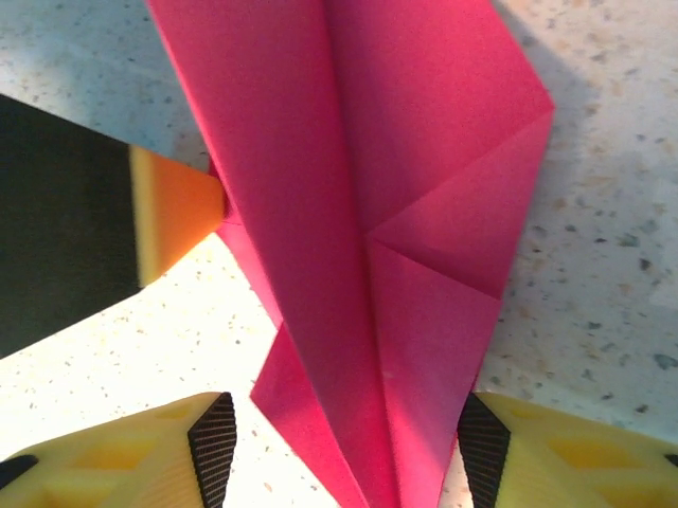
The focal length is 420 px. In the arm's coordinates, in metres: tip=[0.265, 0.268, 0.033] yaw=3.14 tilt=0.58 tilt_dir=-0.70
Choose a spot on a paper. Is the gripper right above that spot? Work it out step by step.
Paper: pixel (375, 131)
Where the gripper would land: (370, 389)
Error right in the picture ≈ -0.001 m
Error up in the picture ≈ 0.065 m
Picture right, in the arm's axes = (cos(yaw), sin(yaw)) = (cos(3.14), sin(3.14)) = (-1.000, 0.002)
Picture up, in the arm's axes = (-sin(yaw), cos(yaw)) = (-0.002, -1.000)
Move = error right × picture right + error up × picture up = -0.001 × (-1.000, 0.002) + 0.065 × (-0.002, -1.000) = (0.001, -0.065) m
Target = tip + move = (0.265, 0.268) + (0.001, -0.065) = (0.266, 0.203) m
Distance to move = √(0.001² + (-0.065)²) = 0.065 m
Lined up (within 0.02 m)? 0.065 ≥ 0.02, so no
